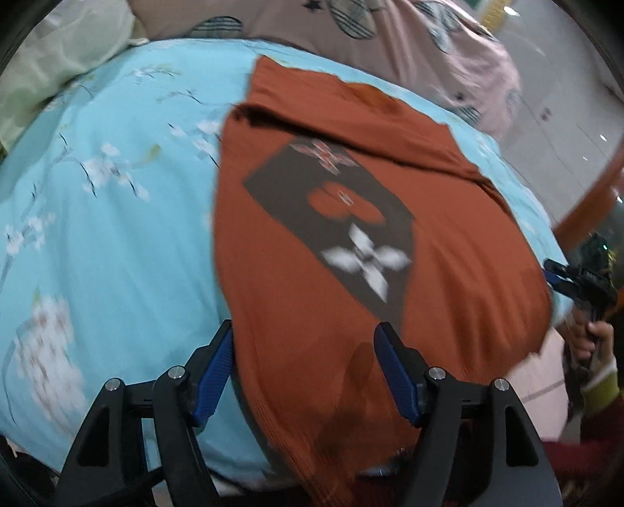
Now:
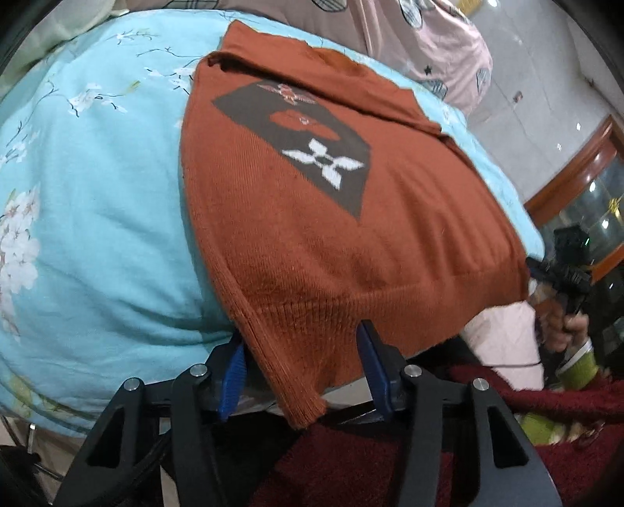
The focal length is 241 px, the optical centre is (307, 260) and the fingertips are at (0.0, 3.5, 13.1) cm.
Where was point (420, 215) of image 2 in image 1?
[460, 305]
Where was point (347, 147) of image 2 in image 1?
[390, 230]
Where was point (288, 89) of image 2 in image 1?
[324, 148]
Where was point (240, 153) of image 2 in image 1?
[279, 268]
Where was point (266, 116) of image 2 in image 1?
[303, 199]
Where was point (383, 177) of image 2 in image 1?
[427, 264]
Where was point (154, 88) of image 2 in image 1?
[177, 158]
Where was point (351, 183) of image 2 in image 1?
[397, 288]
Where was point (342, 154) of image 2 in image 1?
[385, 243]
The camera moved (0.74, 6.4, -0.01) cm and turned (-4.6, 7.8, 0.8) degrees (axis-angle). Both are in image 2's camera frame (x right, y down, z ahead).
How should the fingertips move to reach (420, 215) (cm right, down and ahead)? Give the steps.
Same point in image 1: (460, 305)
Lens distortion: too large to triangulate
Depth by eye ~ 19.7 cm
Right of the camera ~ 10.2 cm
Down from the camera ~ -4.1 cm
Offset = (right, down, depth) - fingertips = (10.2, -4.1, 19.7) - (0.0, 3.5, 13.1) = (10.2, -7.6, 6.6) cm
If I closed now, would that point be between the fingertips? no
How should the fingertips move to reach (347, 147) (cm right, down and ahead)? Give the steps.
Same point in image 1: (390, 230)
Lens distortion: too large to triangulate
Depth by eye ~ 21.0 cm
Right of the camera ~ 3.8 cm
Down from the camera ~ -10.8 cm
Offset = (right, down, depth) - fingertips = (3.8, -10.8, 21.0) - (0.0, 3.5, 13.1) = (3.8, -14.3, 7.9) cm
If I closed now, would that point be between the fingertips? no
